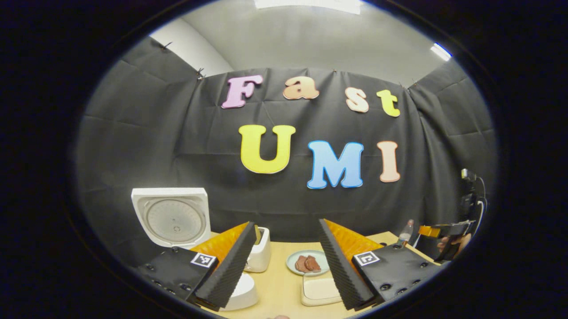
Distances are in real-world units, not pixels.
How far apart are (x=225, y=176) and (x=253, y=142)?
310mm

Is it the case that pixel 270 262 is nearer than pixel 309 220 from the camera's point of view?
Yes

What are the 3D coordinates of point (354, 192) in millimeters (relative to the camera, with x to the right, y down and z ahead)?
(439, 220, 795)

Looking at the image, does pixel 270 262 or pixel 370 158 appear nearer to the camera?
pixel 270 262

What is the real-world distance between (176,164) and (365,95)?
1584 mm

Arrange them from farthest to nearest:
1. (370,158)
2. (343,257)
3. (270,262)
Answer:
(370,158), (270,262), (343,257)

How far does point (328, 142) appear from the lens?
843mm

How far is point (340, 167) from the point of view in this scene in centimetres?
82.4

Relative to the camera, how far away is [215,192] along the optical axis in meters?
0.84

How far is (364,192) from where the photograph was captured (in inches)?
30.71

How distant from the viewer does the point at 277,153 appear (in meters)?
0.87

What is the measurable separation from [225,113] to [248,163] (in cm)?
47.4

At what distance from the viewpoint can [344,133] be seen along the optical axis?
83.7 centimetres

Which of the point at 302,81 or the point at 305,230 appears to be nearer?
the point at 305,230

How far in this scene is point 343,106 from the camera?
0.85 metres

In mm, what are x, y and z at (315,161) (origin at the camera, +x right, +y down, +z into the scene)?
(187, 4, 842)

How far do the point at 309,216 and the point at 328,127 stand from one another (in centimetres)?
65.5

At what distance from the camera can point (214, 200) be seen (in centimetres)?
83.9

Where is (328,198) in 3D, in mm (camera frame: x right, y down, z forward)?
(268, 258, 812)

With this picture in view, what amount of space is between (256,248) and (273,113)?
884mm

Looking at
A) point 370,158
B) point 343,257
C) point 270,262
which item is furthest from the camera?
point 370,158

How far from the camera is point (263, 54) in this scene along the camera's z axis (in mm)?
1791

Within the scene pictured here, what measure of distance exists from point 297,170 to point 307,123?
1.138ft
